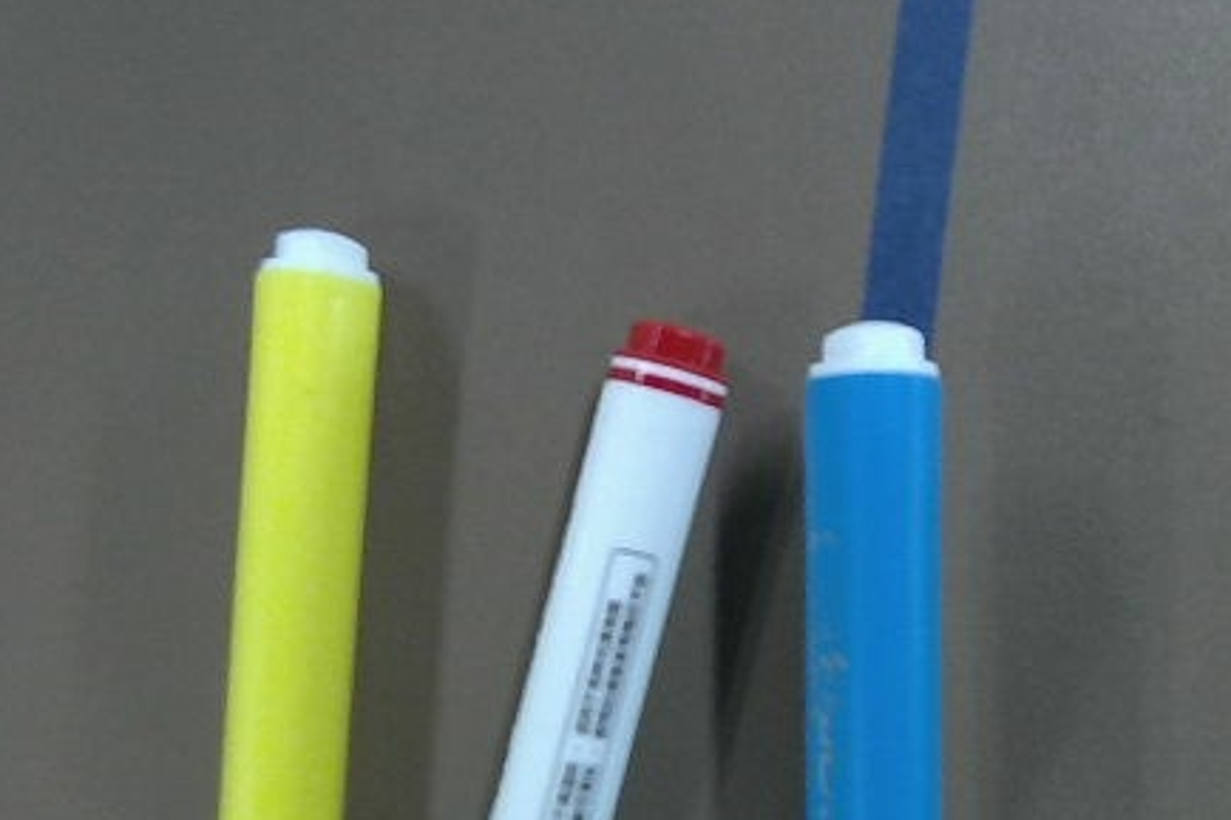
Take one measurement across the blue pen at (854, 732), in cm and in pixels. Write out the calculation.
Physical size ≈ 1.4 cm
Endpoints: (806, 732), (940, 732)
Size in the image = 940 − 806 = 134 px
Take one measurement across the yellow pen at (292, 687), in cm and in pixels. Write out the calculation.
Physical size ≈ 1.5 cm
Endpoints: (227, 683), (349, 692)
Size in the image = √((349 − 227)² + (692 − 683)²) = 122 px
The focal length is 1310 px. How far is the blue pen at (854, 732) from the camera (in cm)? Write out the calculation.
Depth = focal length × physical size / size in the image = 1310 × 1.4 / 134 = 13.7 cm
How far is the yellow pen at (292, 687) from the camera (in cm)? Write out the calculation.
Depth = focal length × physical size / size in the image = 1310 × 1.5 / 122 = 16.1 cm
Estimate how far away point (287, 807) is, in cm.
16.5
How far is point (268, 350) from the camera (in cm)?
16.7
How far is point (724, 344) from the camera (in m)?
0.18
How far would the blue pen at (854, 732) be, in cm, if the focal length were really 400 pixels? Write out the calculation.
Depth = focal length × physical size / size in the image = 400 × 1.4 / 134 = 4.2 cm
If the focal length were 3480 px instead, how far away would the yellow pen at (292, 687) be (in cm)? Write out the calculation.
Depth = focal length × physical size / size in the image = 3480 × 1.5 / 122 = 42.8 cm
